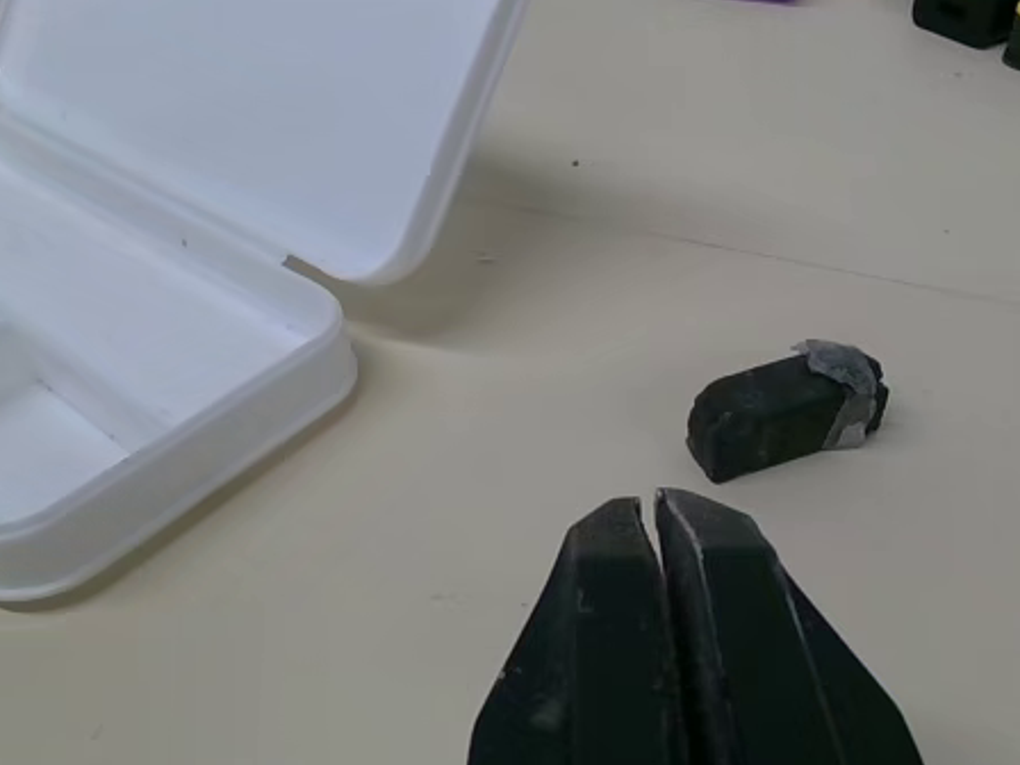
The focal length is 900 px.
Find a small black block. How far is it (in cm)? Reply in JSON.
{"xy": [786, 406], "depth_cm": 18.4}
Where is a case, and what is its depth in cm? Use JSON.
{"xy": [146, 224], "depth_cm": 24.2}
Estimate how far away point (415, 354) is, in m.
0.212
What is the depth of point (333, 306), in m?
0.202
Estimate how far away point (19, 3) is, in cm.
29.0
